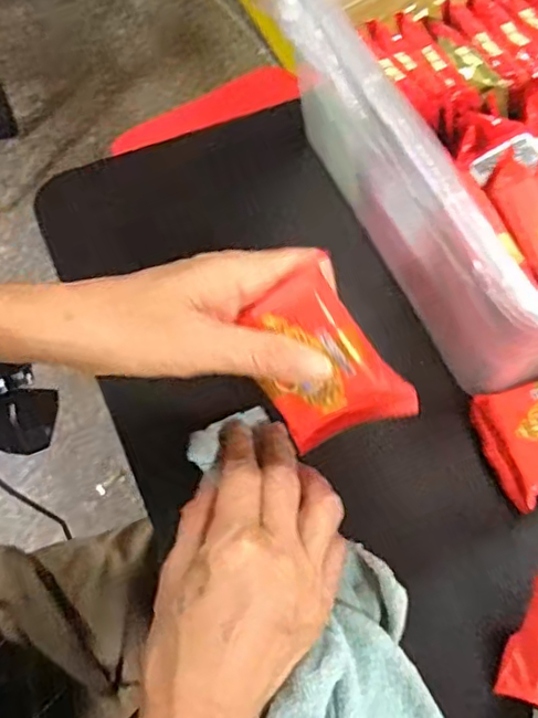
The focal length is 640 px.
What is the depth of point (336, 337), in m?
0.30
